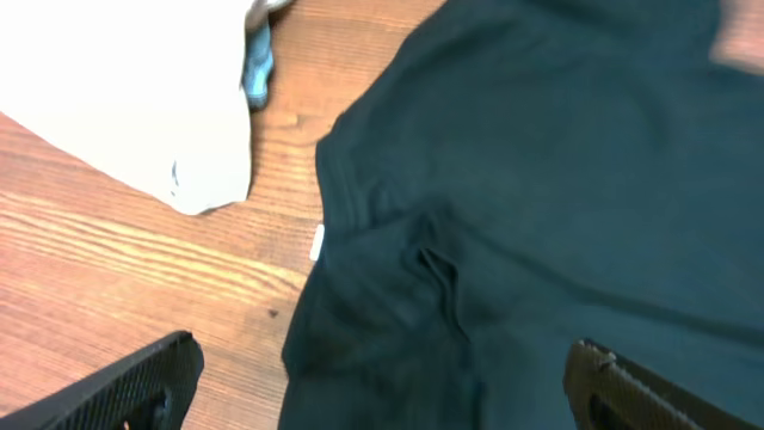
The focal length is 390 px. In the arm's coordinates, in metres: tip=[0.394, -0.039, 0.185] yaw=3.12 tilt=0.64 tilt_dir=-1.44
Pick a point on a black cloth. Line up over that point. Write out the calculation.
Black cloth: at (540, 161)
Going straight down, the gripper lands at: (410, 307)
Gap right in the image ≈ 0.096 m
Gap up in the image ≈ 0.106 m
Image right, in the arm's axes = (cos(yaw), sin(yaw)) = (cos(3.12), sin(3.12)) = (-1.000, 0.022)
Image up, in the arm's axes = (-sin(yaw), cos(yaw)) = (-0.022, -1.000)
Move = gap right × image right + gap up × image up = 0.096 × (-1.000, 0.022) + 0.106 × (-0.022, -1.000) = (-0.098, -0.104) m
New position = tip + move = (0.394, -0.039) + (-0.098, -0.104) = (0.296, -0.143) m
Length of the move = √((-0.098)² + (-0.104)²) = 0.143 m
Lined up before moving (within 0.02 m)? 0.143 ≥ 0.02, so no
